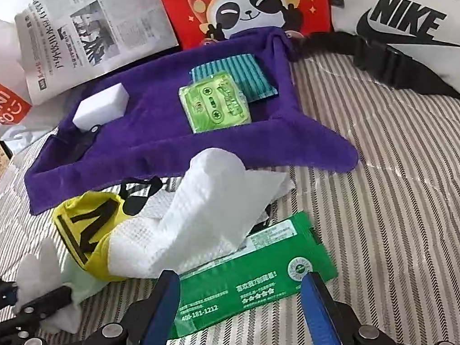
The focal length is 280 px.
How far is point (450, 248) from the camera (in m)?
0.160
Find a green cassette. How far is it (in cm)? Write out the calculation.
Location: (215, 106)
Endpoints: (186, 115), (243, 94)
Size in pixels = √((243 - 186)² + (115 - 94)²) = 61 px
True size ≈ 6.0 cm
Depth = focal length · true size / size in pixels = 280 · 6.0 / 61 = 27.5 cm
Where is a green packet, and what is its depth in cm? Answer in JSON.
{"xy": [258, 288], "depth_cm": 18.0}
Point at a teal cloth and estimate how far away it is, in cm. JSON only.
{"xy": [249, 75], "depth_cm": 30.4}
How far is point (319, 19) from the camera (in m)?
0.317
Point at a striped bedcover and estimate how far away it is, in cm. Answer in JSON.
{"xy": [439, 238], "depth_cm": 16.8}
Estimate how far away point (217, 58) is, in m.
0.361
